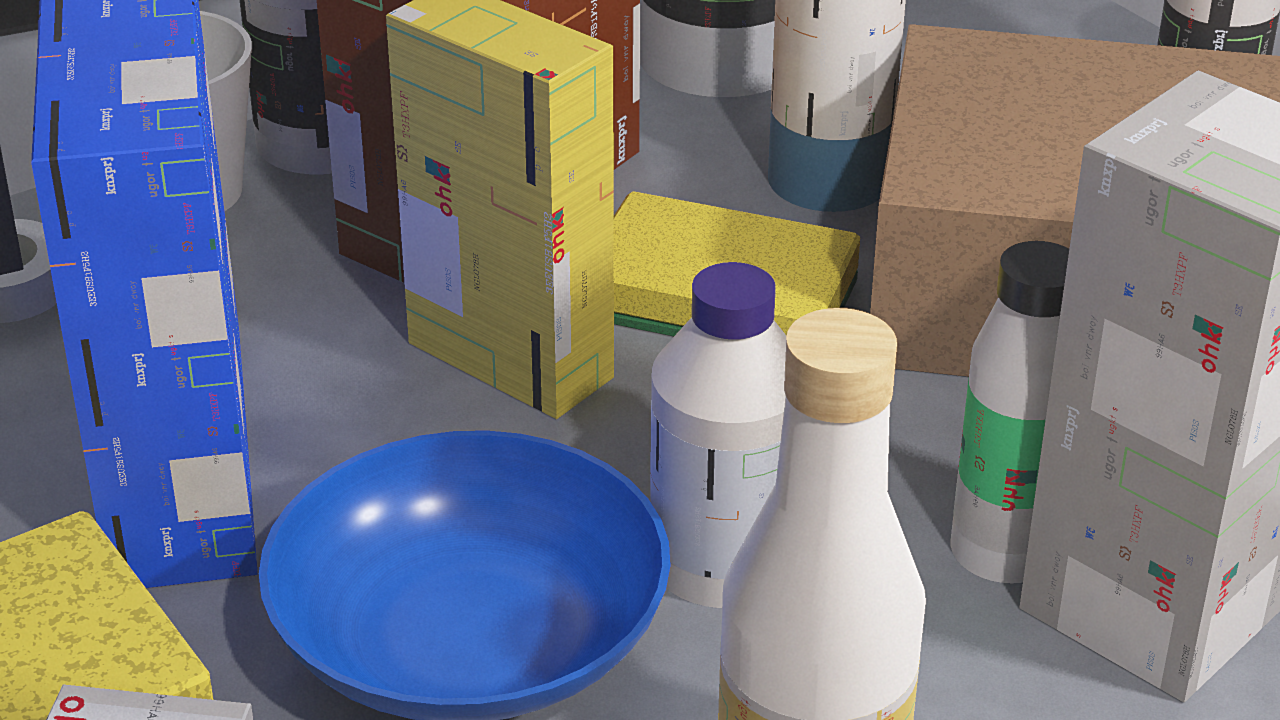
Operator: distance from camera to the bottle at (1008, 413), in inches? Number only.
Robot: 33.1
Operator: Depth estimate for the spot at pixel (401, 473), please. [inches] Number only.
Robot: 35.3
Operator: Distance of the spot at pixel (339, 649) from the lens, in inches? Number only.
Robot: 33.2
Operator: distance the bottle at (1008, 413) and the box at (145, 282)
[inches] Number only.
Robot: 12.4
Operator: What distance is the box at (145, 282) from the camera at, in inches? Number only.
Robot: 31.5
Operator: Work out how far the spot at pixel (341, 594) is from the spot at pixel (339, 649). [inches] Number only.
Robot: 1.2
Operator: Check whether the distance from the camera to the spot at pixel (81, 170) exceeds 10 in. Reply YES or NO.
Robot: YES
